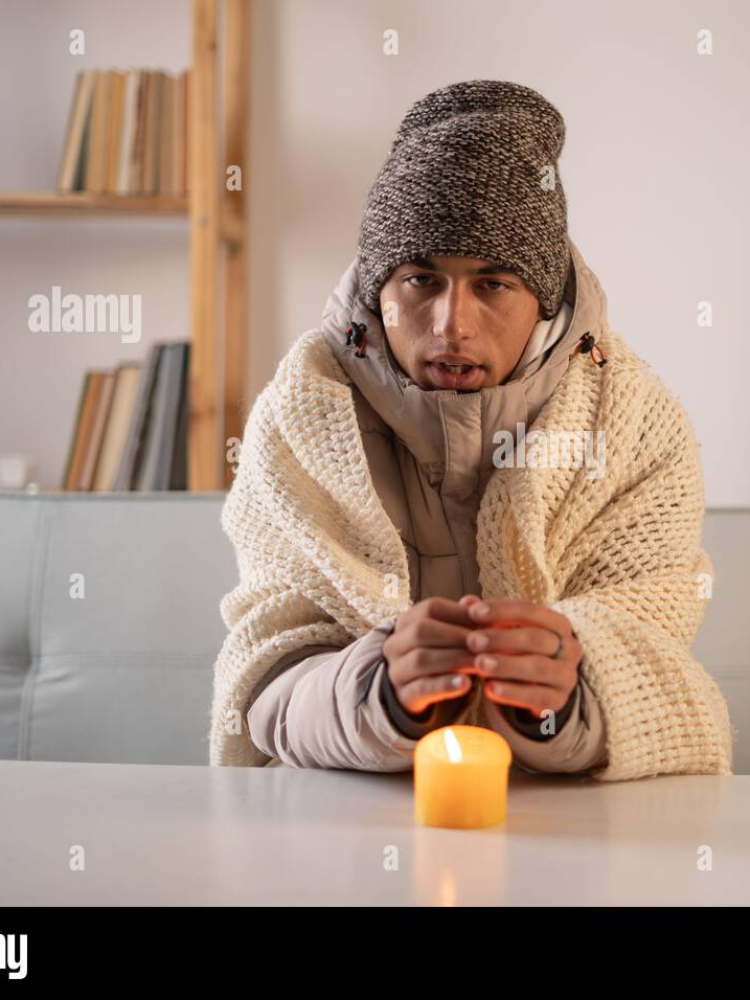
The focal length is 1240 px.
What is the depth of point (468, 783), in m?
0.797
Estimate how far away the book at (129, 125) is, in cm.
240.0
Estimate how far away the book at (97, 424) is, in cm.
246.1
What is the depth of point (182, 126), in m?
2.391
